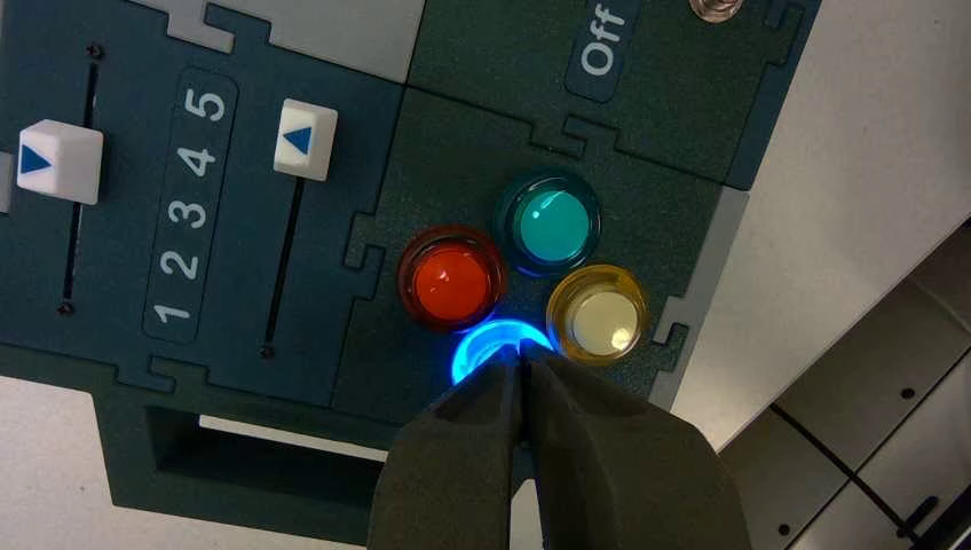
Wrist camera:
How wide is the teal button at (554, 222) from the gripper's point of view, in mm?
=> I'd estimate 20 mm.
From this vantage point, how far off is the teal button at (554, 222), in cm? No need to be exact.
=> I'd say 14 cm.
